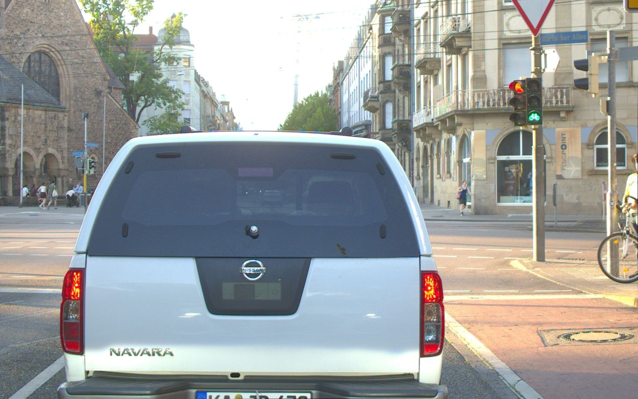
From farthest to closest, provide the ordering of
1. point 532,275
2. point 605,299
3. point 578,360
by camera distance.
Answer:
point 532,275, point 605,299, point 578,360

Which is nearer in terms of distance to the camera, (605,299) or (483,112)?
(605,299)

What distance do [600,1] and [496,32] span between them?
15.5 ft

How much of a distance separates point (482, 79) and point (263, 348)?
156 feet

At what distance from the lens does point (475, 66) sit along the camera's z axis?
54886mm

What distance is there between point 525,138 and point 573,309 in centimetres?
4987

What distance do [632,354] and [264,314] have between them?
5501 mm

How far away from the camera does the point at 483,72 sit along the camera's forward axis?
169ft

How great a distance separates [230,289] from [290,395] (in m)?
0.54

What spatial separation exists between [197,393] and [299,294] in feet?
2.06

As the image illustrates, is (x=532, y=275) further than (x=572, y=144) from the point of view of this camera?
No

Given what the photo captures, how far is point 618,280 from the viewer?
15.9 meters

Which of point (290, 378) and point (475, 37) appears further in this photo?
point (475, 37)

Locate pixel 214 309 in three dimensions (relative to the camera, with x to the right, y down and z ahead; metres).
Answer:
(-0.45, 0.50, 5.02)

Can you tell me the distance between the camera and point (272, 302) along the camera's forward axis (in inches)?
199

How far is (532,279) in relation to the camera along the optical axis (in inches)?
658

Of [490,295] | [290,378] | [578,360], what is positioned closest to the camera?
[290,378]

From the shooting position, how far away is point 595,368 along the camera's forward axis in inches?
357

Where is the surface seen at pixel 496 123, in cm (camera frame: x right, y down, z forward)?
(806, -321, 5108)

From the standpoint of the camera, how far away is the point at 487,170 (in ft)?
168

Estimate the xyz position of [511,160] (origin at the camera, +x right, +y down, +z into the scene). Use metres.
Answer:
(9.73, -1.75, 56.83)

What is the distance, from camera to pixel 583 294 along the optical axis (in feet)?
46.3

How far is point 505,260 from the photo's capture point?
20415 millimetres
